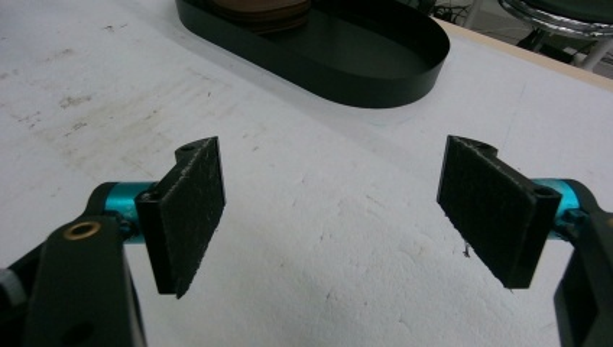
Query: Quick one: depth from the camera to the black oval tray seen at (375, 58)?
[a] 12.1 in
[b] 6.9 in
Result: a
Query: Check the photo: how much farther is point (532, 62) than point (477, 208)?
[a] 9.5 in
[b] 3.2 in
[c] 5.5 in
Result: a
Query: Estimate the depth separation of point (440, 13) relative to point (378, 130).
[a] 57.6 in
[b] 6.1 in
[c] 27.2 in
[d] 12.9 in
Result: a
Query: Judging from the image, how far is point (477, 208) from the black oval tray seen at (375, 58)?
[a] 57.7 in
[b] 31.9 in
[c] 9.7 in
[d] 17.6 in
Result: c
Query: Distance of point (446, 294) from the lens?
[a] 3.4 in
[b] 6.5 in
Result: b
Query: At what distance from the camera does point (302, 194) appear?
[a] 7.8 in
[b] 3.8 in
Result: a
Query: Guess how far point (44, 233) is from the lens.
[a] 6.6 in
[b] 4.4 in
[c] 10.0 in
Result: a
